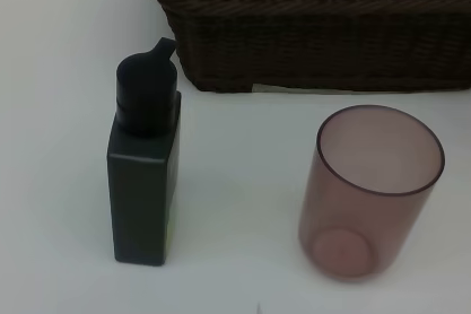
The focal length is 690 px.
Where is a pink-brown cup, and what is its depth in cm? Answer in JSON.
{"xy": [378, 160], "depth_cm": 41.1}
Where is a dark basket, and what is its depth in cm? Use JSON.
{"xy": [358, 1], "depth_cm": 46.2}
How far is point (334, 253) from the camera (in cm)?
41.4
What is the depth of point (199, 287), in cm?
43.2
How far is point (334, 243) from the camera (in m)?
0.407
